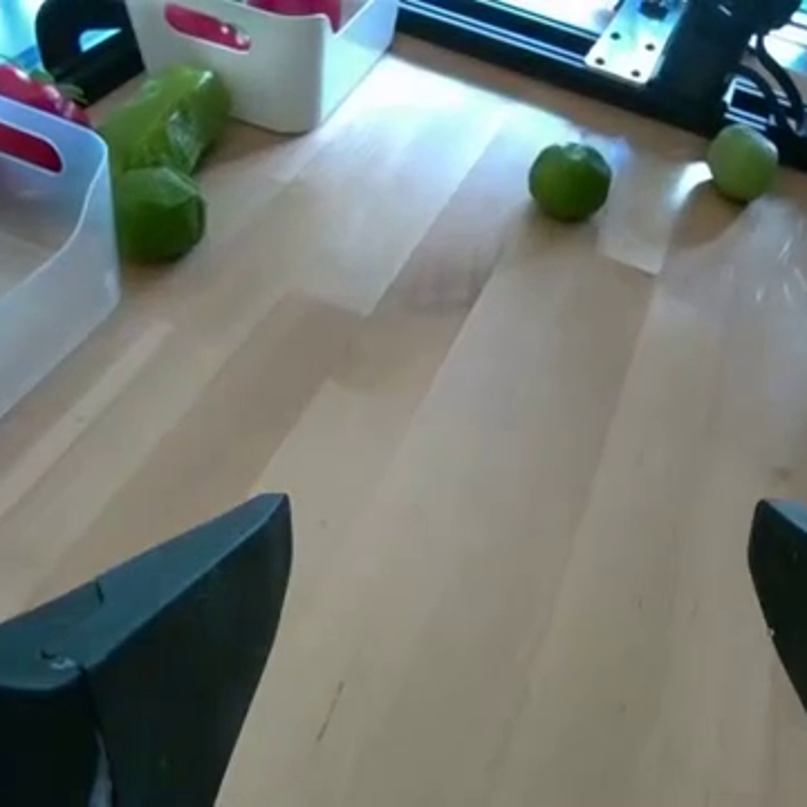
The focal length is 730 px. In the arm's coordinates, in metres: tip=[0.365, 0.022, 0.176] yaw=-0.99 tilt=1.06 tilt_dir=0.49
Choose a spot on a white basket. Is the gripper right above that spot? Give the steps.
White basket: at (303, 63)
Going straight down, the gripper lands: below the image
Error right in the image ≈ -0.086 m
Error up in the image ≈ 0.395 m
Image right, in the arm's axes = (cos(yaw), sin(yaw)) = (cos(-0.99), sin(-0.99)) = (0.549, -0.836)
Image up, in the arm's axes = (-sin(yaw), cos(yaw)) = (0.836, 0.549)
Move = error right × image right + error up × image up = -0.086 × (0.549, -0.836) + 0.395 × (0.836, 0.549) = (0.283, 0.289) m
Target = tip + move = (0.365, 0.022) + (0.283, 0.289) = (0.648, 0.311) m
Distance to move = √(0.283² + 0.289²) = 0.404 m
Lined up (within 0.02 m)? 0.404 ≥ 0.02, so no
